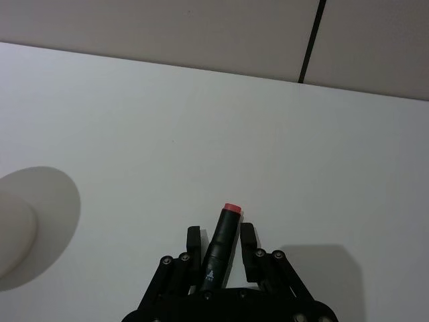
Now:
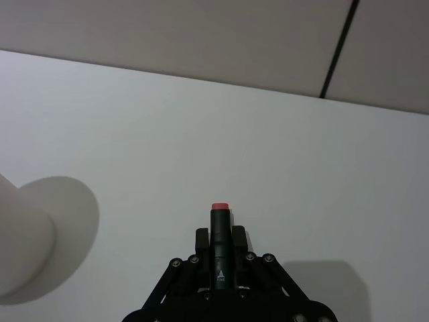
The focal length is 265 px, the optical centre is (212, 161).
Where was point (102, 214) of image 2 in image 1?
[84, 200]
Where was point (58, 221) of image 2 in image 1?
[39, 208]
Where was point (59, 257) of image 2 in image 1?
[40, 246]
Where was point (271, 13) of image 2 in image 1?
out of view
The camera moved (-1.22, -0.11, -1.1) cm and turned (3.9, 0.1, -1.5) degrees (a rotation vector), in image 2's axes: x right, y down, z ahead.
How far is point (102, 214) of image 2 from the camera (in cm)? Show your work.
In image 1: (84, 200)
Lens distortion: small
With the camera's turn undone = (84, 200) rotated by (-3.9, -0.1, 1.5) degrees = (81, 215)
Disparity in x = 81 − 102 = -21 px
Pixels from centre = 81 − 212 = -131 px
Depth = (focal length × move right − pixels from centre × move ahead) / disparity = (265 × (-1.22) − (-131) × (-1.1)) / (-21) = (-323.3 − 144.1) / (-21) = -467.4 / (-21) = 22.3 cm
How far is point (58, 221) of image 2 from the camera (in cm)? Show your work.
In image 1: (39, 208)
Lens distortion: small
With the camera's turn undone = (39, 208) rotated by (-3.9, -0.1, 1.5) degrees = (34, 222)
Disparity in x = 34 − 58 = -24 px
Pixels from centre = 34 − 212 = -178 px
Depth = (focal length × move right − pixels from centre × move ahead) / disparity = (265 × (-1.22) − (-178) × (-1.1)) / (-24) = (-323.3 − 195.8) / (-24) = -519.1 / (-24) = 21.6 cm
